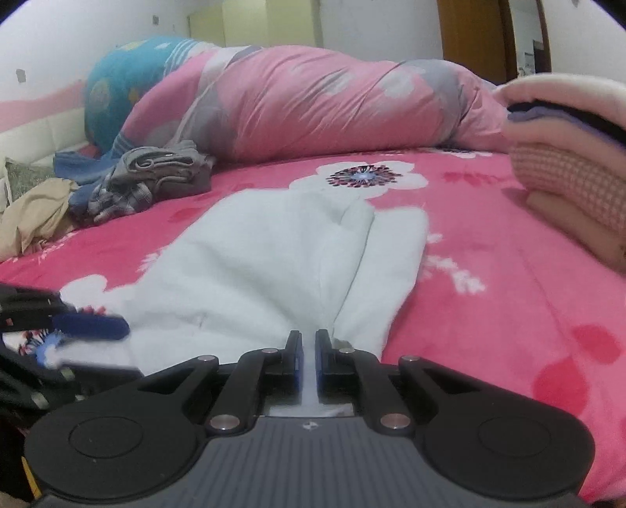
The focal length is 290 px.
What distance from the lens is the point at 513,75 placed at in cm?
164.1

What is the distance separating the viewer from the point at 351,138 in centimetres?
64.1

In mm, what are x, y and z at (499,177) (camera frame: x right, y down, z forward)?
(374, -183, 477)

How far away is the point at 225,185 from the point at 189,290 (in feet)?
1.45

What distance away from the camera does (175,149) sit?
592 mm

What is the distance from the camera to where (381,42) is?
1.84 meters

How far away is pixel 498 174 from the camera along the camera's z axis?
0.49 metres

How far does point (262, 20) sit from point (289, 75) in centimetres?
172.6

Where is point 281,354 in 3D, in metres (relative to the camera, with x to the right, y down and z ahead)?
(-0.011, 0.031, 0.103)

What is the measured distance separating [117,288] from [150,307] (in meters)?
0.12

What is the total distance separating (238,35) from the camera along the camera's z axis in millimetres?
1634

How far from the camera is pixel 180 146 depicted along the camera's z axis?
61.6 centimetres

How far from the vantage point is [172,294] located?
0.18 m

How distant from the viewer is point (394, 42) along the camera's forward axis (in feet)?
5.90

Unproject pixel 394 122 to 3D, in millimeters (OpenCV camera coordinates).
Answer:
(198, -355, 625)

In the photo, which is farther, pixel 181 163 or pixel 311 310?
pixel 181 163

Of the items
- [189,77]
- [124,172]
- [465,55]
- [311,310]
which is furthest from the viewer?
[465,55]

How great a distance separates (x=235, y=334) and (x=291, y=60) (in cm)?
75.6

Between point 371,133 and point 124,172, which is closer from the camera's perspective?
point 124,172

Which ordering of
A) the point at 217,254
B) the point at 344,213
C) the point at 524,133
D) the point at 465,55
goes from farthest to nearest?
the point at 465,55, the point at 524,133, the point at 344,213, the point at 217,254

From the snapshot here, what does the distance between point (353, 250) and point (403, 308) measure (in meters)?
0.05

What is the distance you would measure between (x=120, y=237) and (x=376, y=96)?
2.025 feet
